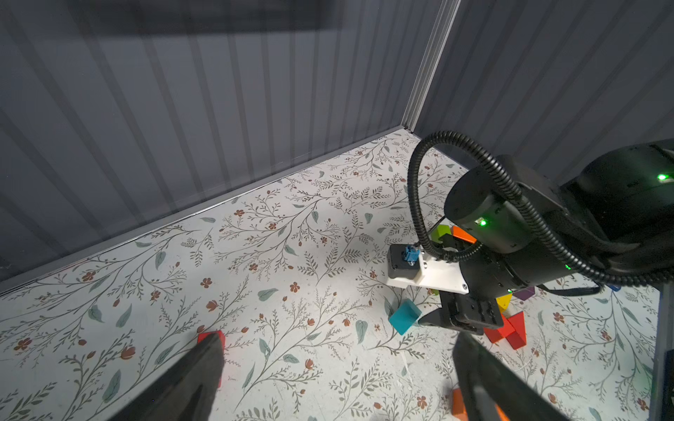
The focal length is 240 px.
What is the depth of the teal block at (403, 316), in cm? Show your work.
Real size ≈ 4.7 cm
Edges: (393, 327), (415, 305)
Size in the image = √((415 - 393)² + (327 - 305)²) = 31 px
Depth = focal length × real size / size in the image = 240 × 4.7 / 31 = 36.4 cm
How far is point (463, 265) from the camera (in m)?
0.282
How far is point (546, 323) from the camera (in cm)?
41.6
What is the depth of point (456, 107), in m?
0.733
